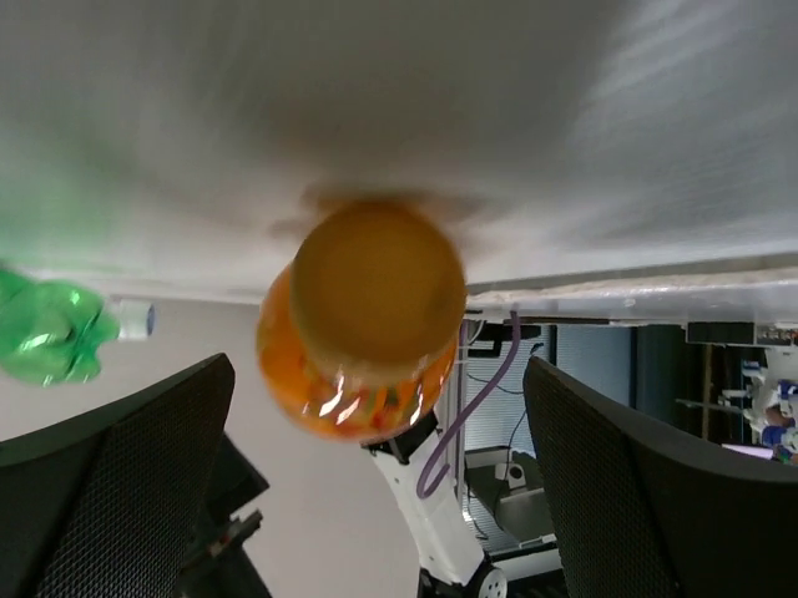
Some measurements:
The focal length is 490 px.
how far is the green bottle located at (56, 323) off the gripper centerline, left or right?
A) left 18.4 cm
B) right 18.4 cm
A)

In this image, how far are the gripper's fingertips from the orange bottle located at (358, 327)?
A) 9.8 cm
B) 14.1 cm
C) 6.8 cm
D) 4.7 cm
D)

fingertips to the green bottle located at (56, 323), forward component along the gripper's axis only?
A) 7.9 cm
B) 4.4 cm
A)

